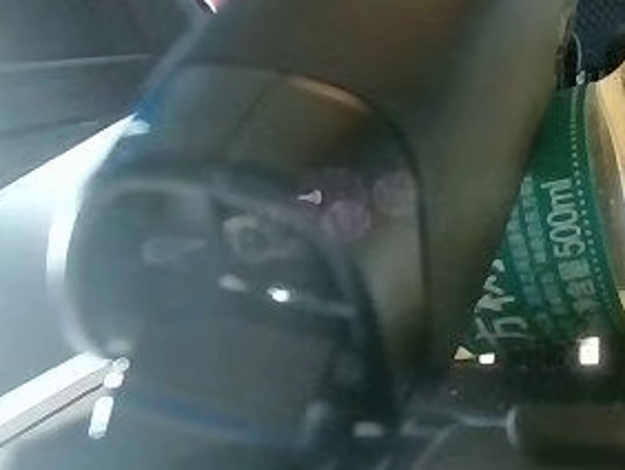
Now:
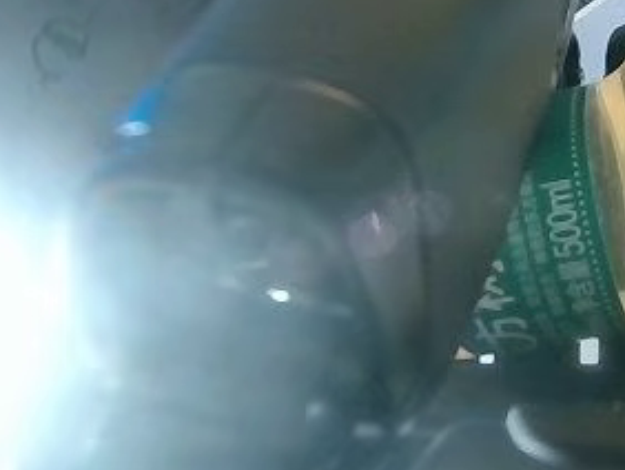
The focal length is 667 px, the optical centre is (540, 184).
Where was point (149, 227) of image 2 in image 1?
moved
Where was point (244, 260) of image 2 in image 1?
moved
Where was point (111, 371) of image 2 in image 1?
moved
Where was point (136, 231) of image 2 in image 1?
moved
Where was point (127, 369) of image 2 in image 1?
moved
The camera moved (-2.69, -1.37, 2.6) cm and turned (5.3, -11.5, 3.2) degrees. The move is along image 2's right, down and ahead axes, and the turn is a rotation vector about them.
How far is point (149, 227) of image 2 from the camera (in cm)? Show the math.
Same point in image 1: it moved, so can't triangulate
Depth by eye ≈ 4.4 cm
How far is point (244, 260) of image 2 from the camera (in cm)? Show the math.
Same point in image 1: it moved, so can't triangulate
Depth by eye ≈ 4.4 cm
